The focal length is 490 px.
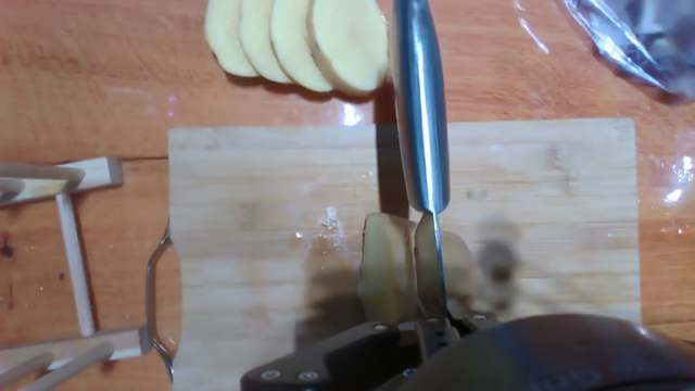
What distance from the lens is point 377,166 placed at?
0.348 m

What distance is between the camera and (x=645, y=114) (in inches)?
14.56

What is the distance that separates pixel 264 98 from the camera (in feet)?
1.197

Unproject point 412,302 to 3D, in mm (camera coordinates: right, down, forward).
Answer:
(34, 61, 286)

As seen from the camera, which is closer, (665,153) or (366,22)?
(366,22)

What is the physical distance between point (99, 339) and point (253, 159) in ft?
0.537

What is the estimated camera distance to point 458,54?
1.207 ft

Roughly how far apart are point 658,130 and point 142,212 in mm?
388

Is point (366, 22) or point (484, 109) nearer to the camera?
point (366, 22)

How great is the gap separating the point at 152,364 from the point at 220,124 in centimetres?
18.2

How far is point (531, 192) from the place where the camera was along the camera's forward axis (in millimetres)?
350

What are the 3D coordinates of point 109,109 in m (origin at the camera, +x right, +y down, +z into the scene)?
(-0.180, -0.065, 0.362)

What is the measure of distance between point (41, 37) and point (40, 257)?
16.2 centimetres

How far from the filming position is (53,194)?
0.344 meters

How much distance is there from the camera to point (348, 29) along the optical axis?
0.335 metres

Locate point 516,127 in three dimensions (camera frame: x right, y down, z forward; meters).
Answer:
(0.115, -0.050, 0.350)

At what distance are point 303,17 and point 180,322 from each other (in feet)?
0.765

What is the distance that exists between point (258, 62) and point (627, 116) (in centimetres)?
27.3

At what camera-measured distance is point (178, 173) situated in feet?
1.133

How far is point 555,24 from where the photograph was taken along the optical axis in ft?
1.211

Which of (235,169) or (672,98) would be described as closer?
(235,169)
